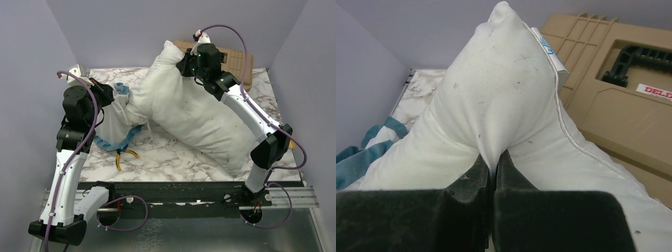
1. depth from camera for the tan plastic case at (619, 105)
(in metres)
0.265 m
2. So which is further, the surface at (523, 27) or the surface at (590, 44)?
The surface at (590, 44)
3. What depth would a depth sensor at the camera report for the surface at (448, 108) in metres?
0.150 m
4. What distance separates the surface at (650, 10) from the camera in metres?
0.333 m
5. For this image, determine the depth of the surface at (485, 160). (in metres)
0.114 m
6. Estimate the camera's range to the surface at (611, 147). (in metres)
0.255 m
